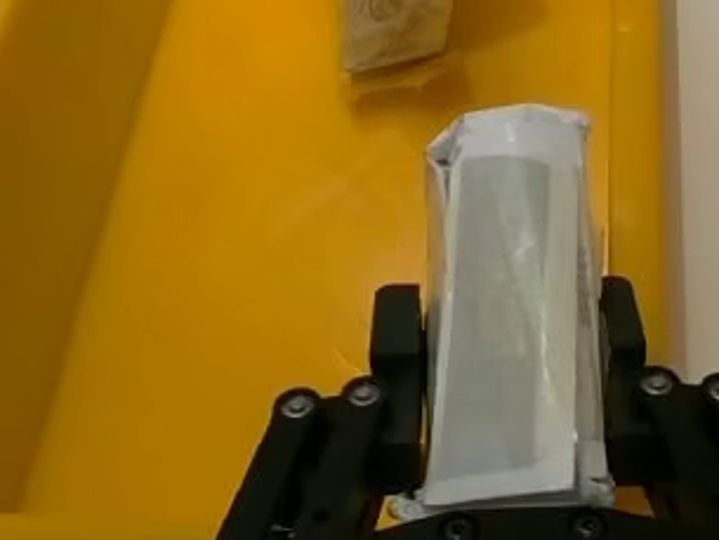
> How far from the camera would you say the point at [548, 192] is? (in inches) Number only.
6.0
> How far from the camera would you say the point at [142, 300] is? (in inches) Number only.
11.1
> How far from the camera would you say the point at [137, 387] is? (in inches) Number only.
10.7
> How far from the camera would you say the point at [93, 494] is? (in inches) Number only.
10.4
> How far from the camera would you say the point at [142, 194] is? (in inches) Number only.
11.7
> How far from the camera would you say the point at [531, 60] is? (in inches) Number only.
11.1
